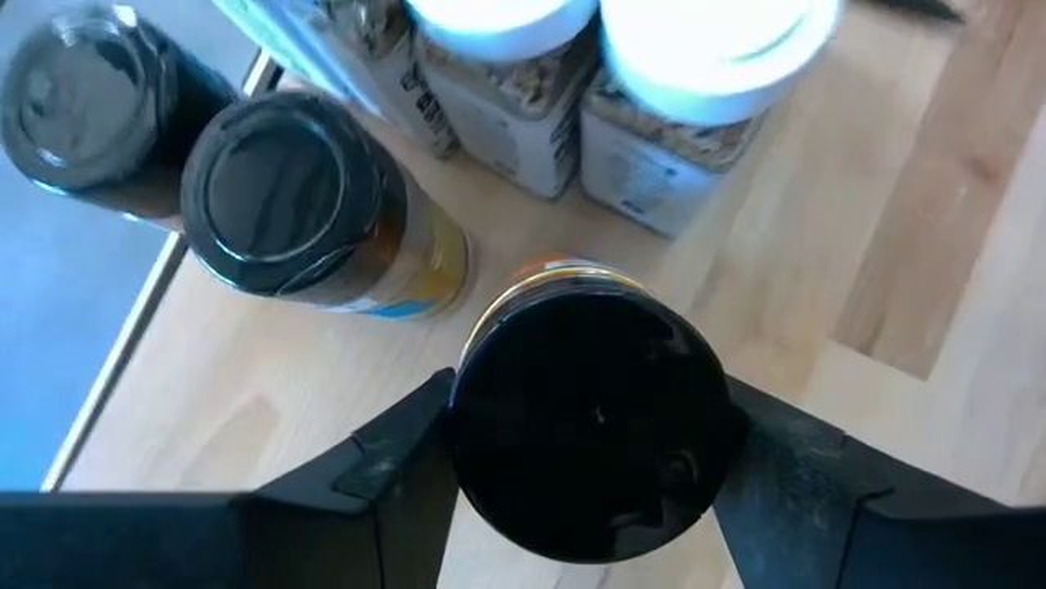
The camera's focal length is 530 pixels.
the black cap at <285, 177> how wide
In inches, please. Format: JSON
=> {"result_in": 1.6}
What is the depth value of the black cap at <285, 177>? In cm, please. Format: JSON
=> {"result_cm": 10.2}
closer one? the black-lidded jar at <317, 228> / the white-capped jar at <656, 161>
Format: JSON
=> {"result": "black-lidded jar"}
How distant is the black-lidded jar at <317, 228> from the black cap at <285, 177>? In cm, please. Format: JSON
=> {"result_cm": 1.3}
